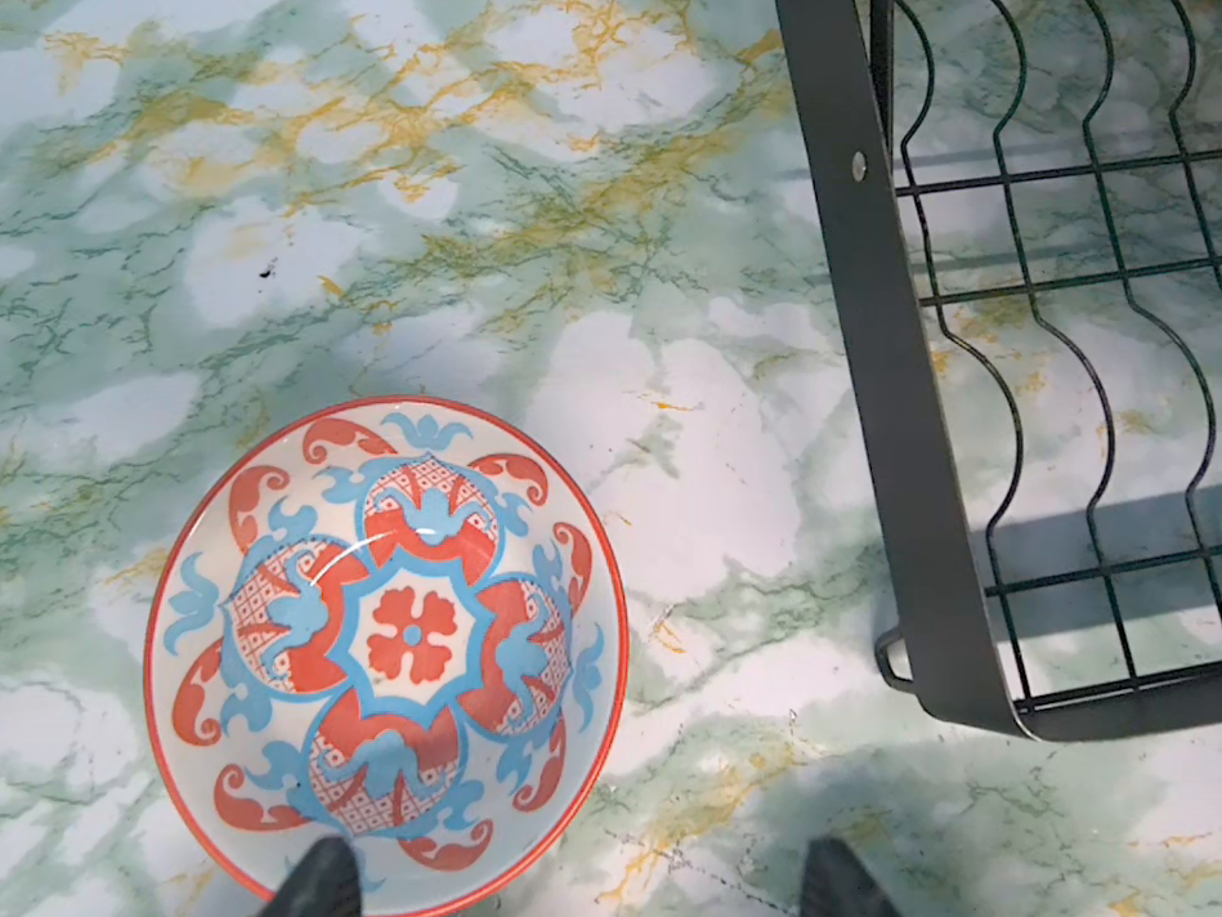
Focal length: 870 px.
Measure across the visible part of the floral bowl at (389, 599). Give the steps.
Actual span ≈ 12.3 cm
Edges: (156, 592), (617, 721)
Span in pixels = √((617 − 156)² + (721 − 592)²) = 479 px
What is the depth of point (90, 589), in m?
0.273
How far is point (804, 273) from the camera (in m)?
0.315
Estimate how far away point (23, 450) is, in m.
0.280
